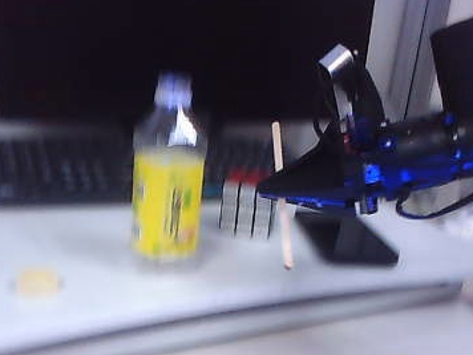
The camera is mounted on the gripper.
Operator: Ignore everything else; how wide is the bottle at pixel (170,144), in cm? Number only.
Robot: 6
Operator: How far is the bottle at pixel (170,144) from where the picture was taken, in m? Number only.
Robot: 0.51
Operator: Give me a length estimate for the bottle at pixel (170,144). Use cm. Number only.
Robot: 17
